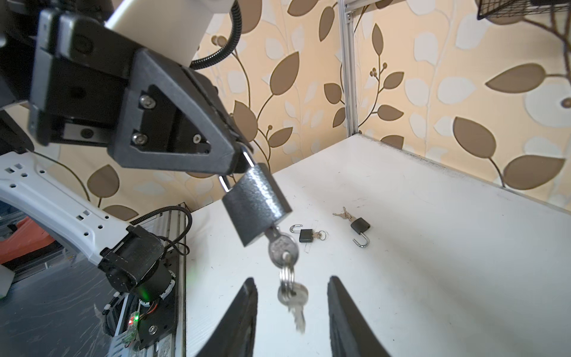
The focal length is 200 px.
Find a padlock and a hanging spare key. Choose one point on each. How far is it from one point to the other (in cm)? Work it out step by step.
Padlock: pixel (256, 204), depth ≈ 9.9 cm
Hanging spare key: pixel (295, 295), depth ≈ 9.1 cm
Gap in the image plane ≈ 4.2 cm
Depth gap = 9.9 - 9.1 = 0.8 cm
Total distance = √(gap in the image plane² + depth gap²) = √(4.2² + 0.8²) = 4.3 cm
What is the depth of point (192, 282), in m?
0.440
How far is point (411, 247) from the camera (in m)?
0.393
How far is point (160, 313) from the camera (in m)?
0.384
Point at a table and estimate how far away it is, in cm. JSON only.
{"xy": [433, 262], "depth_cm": 36.0}
